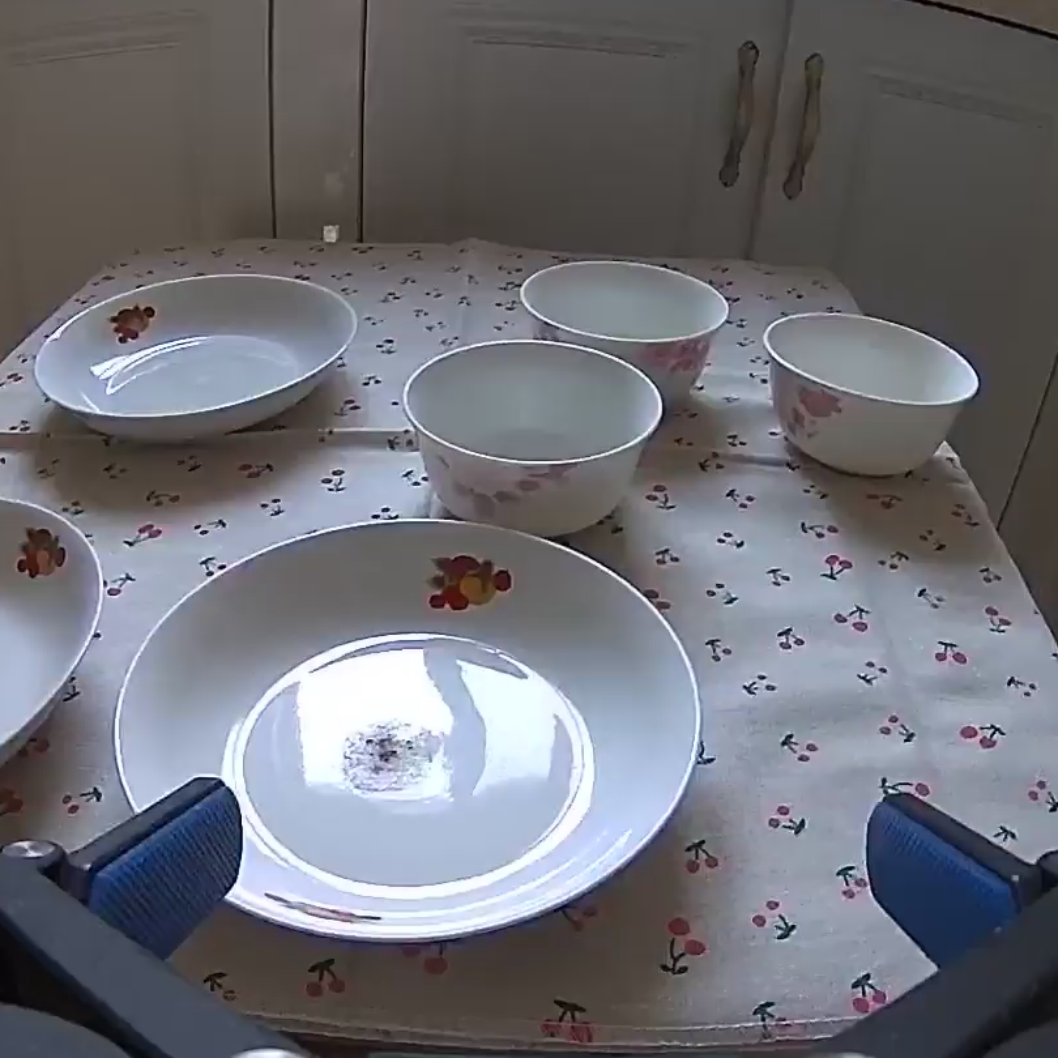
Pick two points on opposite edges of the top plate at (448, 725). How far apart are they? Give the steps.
Physical size ≈ 18.1 cm
Edge pixels: (115, 730), (698, 730)
Size in the image = 698 - 115 = 583 px
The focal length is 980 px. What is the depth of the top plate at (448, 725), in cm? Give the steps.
Depth = focal length * physical size / size in the image = 980 * 18.1 / 583 = 30.4 cm
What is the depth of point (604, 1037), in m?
0.241
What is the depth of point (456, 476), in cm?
38.9
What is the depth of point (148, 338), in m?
0.548
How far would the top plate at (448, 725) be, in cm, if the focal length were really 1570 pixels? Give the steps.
Depth = focal length * physical size / size in the image = 1570 * 18.1 / 583 = 48.7 cm
